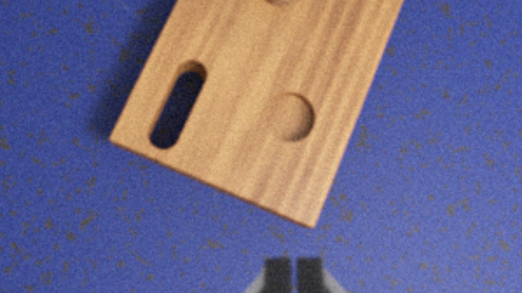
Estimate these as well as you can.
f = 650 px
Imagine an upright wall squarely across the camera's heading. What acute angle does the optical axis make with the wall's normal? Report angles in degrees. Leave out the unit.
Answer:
79
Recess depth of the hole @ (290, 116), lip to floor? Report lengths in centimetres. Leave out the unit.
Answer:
1.0
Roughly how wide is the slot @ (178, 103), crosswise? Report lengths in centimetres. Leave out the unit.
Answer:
1.8
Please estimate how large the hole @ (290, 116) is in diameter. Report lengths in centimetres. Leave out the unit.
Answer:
2.9
